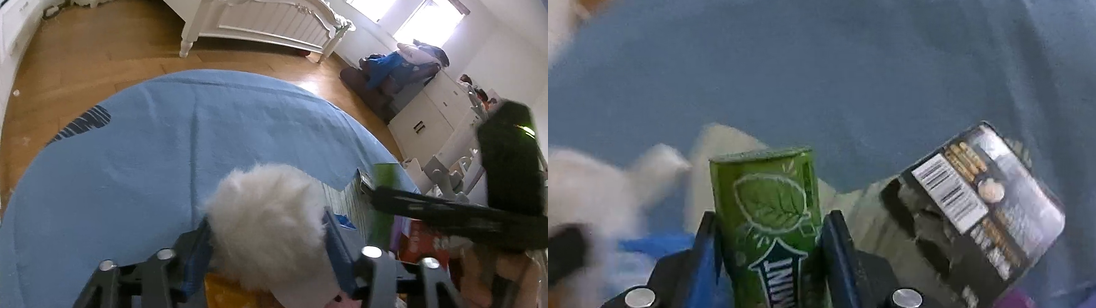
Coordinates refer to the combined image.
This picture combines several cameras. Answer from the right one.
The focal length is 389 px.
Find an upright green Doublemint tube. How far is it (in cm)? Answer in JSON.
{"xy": [778, 268], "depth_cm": 10.4}
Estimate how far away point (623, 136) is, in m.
0.23
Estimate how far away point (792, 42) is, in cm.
21.6
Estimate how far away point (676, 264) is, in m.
0.09
